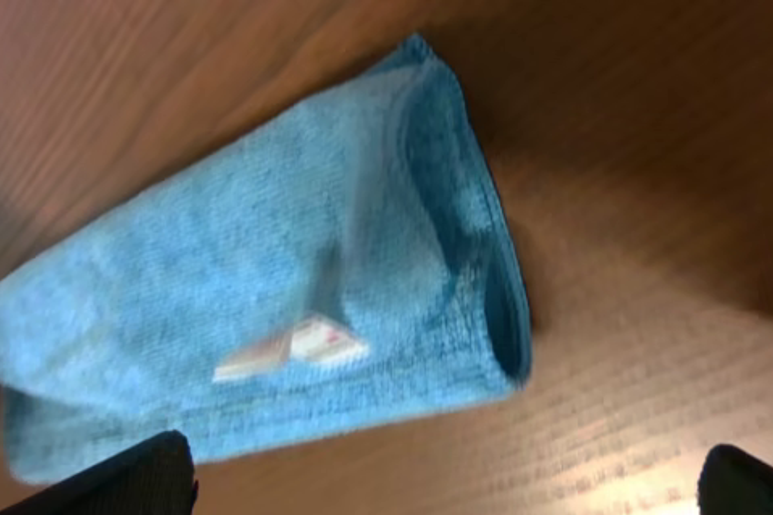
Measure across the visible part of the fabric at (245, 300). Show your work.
Real span ≈ 9.9 cm
Opposite edges: (174, 176), (324, 436)
Span in the image = √((324 − 174)² + (436 − 176)²) = 300 px
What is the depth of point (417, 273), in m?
0.133
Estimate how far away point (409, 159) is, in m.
0.134
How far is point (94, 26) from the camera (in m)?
0.218
